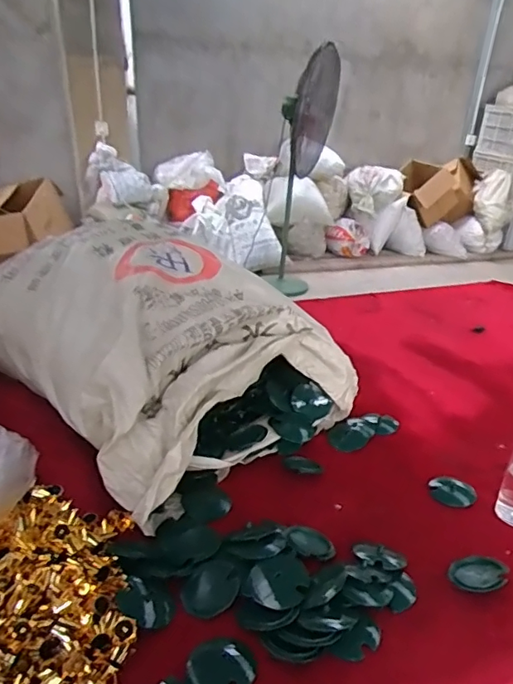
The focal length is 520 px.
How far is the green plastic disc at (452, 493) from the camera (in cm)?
88.9
